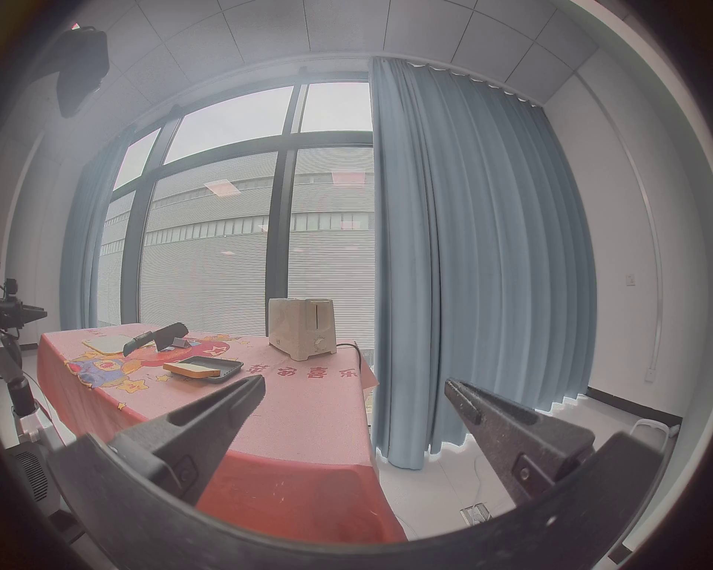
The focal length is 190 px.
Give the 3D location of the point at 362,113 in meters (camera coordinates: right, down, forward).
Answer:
(0.046, -1.275, 1.144)

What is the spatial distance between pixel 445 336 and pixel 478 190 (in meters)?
0.79

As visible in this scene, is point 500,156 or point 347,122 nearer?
point 500,156

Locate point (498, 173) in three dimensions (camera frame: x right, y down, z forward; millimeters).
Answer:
(846, -663, 885)

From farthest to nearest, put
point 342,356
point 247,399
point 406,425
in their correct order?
point 406,425
point 342,356
point 247,399

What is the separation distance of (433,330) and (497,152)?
3.791 feet

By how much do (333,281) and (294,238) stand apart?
0.35 m

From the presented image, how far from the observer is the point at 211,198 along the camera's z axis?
3.754 ft

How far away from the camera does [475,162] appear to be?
0.88 metres

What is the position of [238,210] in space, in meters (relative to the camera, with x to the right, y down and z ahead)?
(-0.795, -0.503, 1.133)

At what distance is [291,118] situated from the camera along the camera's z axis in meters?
1.07

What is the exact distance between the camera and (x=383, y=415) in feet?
2.83

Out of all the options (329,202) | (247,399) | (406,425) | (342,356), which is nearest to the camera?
(247,399)

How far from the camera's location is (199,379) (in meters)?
0.29

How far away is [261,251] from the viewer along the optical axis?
111.0cm

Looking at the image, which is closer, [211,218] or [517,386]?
[517,386]

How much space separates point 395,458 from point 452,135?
1844 millimetres

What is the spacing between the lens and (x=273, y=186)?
3.381 feet

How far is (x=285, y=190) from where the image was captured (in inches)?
41.35

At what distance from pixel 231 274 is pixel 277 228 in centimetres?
44.6

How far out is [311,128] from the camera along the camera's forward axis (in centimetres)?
114.9

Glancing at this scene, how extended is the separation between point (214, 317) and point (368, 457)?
1.33m

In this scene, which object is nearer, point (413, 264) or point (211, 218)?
point (413, 264)
